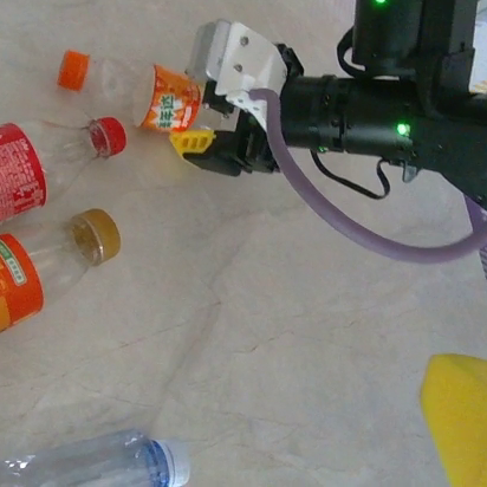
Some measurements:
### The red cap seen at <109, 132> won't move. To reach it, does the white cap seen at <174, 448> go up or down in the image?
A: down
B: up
B

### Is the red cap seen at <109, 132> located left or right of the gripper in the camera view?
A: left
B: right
A

